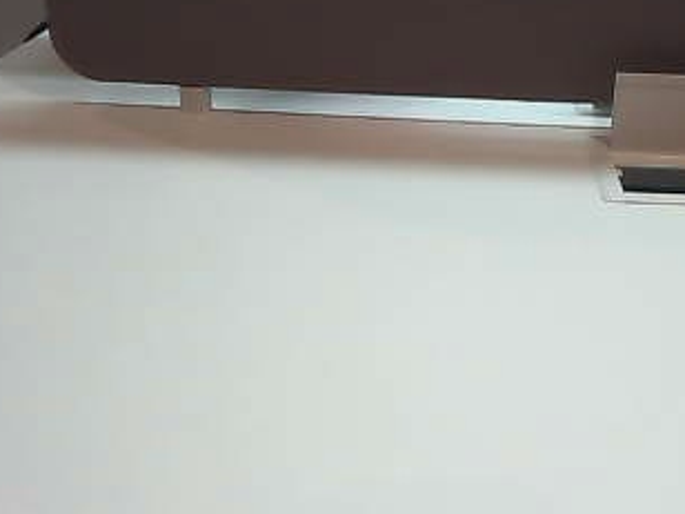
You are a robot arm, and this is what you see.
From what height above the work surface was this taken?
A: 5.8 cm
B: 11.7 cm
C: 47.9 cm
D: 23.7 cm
D
